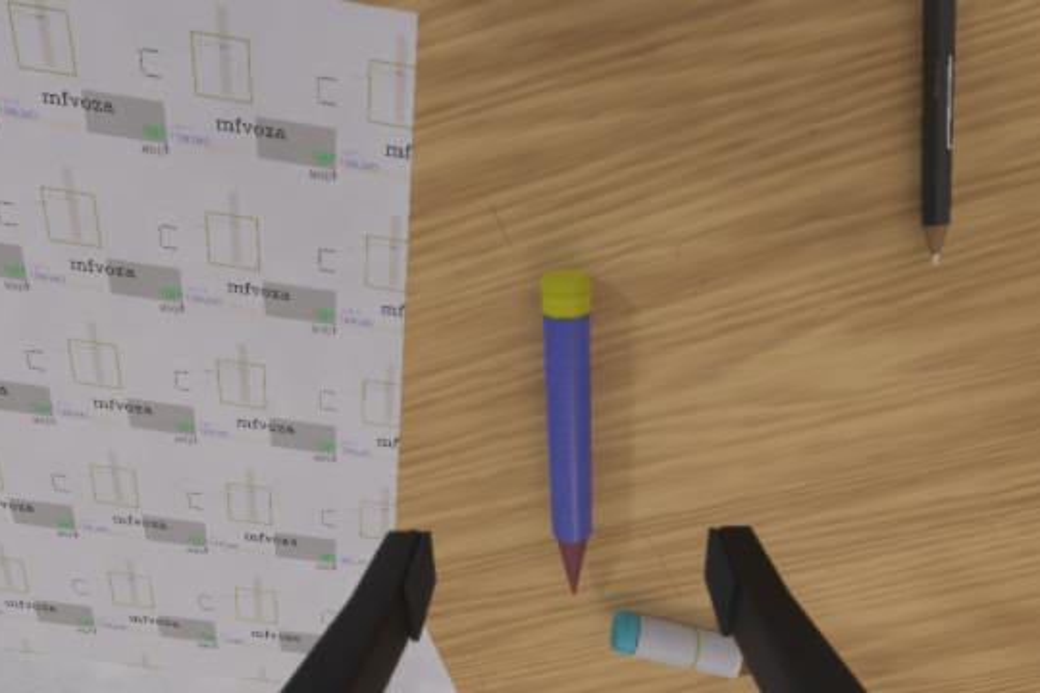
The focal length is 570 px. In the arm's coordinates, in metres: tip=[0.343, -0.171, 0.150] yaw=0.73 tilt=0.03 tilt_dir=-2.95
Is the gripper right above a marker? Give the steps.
Marker: at (569, 412)
Going straight down, the gripper lands at: (574, 429)
Gap right in the image ≈ -0.002 m
Gap up in the image ≈ 0.007 m
Image right, in the arm's axes = (cos(yaw), sin(yaw)) = (cos(0.73), sin(0.73)) = (0.745, 0.667)
Image up, in the arm's axes = (-sin(yaw), cos(yaw)) = (-0.667, 0.745)
Move = gap right * image right + gap up * image up = -0.002 * (0.745, 0.667) + 0.007 * (-0.667, 0.745) = (-0.006, 0.004) m
Target = tip + move = (0.343, -0.171) + (-0.006, 0.004) = (0.337, -0.167) m
Length of the move = sqrt((-0.006)^2 + 0.004^2) = 0.007 m
Lined up (within 0.02 m)? 0.007 < 0.02, so yes
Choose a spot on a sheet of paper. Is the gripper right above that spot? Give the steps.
Sheet of paper: at (178, 322)
Going straight down, the gripper lands at: (574, 429)
Gap right in the image ≈ -0.148 m
Gap up in the image ≈ 0.036 m
Image right, in the arm's axes = (cos(yaw), sin(yaw)) = (cos(0.73), sin(0.73)) = (0.745, 0.667)
Image up, in the arm's axes = (-sin(yaw), cos(yaw)) = (-0.667, 0.745)
Move = gap right * image right + gap up * image up = -0.148 * (0.745, 0.667) + 0.036 * (-0.667, 0.745) = (-0.134, -0.072) m
Target = tip + move = (0.343, -0.171) + (-0.134, -0.072) = (0.209, -0.243) m
Length of the move = sqrt((-0.134)^2 + (-0.072)^2) = 0.152 m
Lined up (within 0.02 m)? 0.152 >= 0.02, so no
